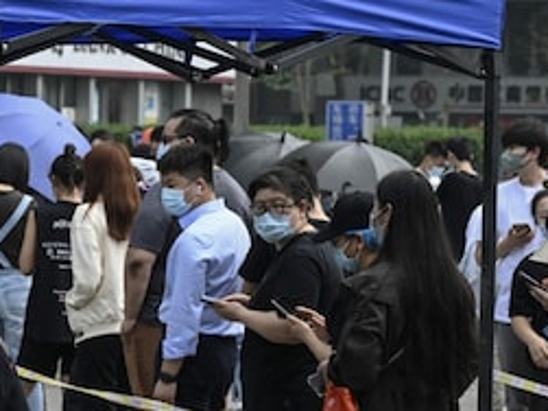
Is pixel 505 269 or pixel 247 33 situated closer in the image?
pixel 247 33

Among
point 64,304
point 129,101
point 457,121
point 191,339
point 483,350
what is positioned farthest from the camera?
point 457,121

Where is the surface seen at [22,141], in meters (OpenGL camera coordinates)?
(-1.82, 0.47, -14.55)

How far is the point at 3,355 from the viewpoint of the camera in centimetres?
661

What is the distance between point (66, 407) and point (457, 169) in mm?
4821

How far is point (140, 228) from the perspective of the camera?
32.7 feet

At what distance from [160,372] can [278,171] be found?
1322 millimetres

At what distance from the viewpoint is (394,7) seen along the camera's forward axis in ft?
21.6

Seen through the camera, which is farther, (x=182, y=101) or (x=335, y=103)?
(x=182, y=101)

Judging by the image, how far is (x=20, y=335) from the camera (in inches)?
474

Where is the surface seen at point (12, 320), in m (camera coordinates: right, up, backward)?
(-1.57, -0.69, -12.04)

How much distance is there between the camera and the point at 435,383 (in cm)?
686

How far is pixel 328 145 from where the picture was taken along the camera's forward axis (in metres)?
21.5

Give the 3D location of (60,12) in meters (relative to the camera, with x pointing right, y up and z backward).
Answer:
(-0.63, 0.57, -5.88)

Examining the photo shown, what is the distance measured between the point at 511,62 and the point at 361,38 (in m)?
74.7

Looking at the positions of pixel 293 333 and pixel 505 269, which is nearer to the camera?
pixel 293 333

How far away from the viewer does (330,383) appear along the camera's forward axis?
22.6 ft

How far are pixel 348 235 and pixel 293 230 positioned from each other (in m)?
0.23

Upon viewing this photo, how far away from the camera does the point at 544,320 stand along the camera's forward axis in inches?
373

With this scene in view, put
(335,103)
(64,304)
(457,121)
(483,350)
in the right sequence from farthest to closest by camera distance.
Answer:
(457,121)
(335,103)
(64,304)
(483,350)

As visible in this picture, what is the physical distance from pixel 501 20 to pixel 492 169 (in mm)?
694

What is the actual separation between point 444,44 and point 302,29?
0.78m

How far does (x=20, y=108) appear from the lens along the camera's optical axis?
15.0 m
